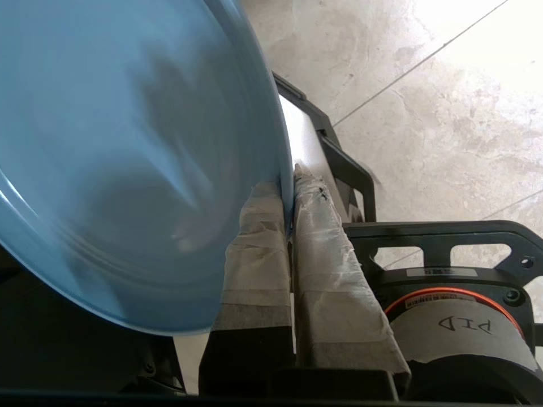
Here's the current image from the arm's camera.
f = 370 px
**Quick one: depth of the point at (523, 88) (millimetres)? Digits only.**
637

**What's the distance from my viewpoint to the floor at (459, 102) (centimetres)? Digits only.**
66.7

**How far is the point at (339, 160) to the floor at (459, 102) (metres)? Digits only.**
0.293

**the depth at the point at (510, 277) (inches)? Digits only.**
9.5

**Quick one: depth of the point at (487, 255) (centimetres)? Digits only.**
76.6

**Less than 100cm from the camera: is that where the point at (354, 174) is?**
Yep.

